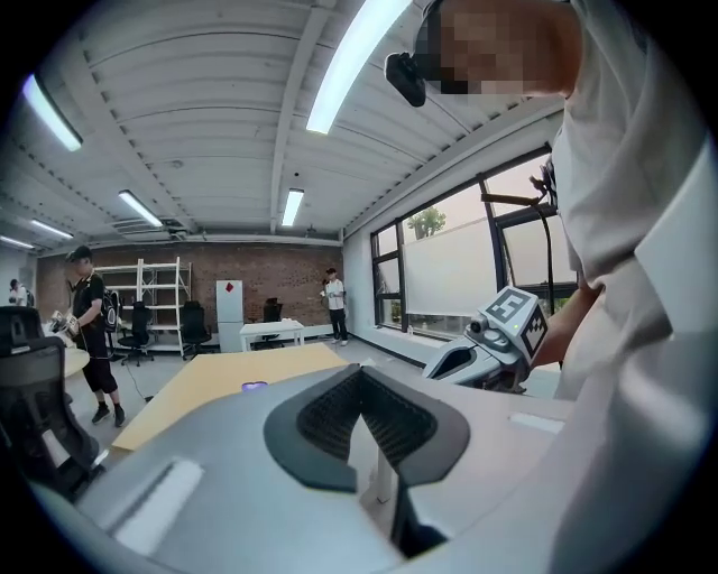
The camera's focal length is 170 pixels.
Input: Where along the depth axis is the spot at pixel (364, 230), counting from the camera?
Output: 4.11 metres
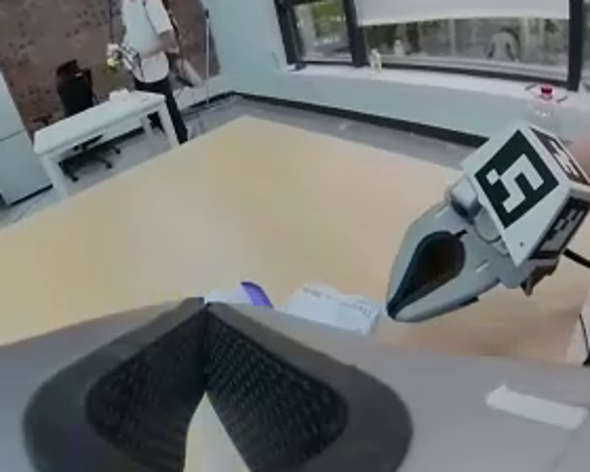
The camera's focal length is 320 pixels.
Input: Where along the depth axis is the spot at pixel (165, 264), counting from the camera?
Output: 0.56 metres
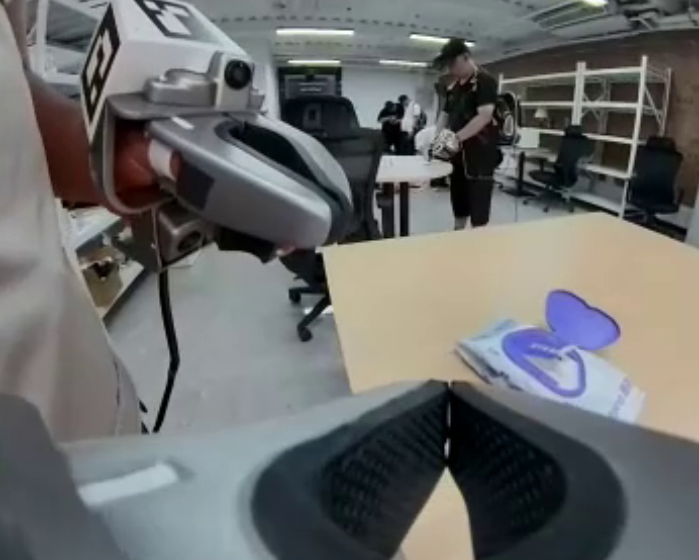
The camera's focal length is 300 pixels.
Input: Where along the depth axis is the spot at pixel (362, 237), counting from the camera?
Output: 1.54 metres
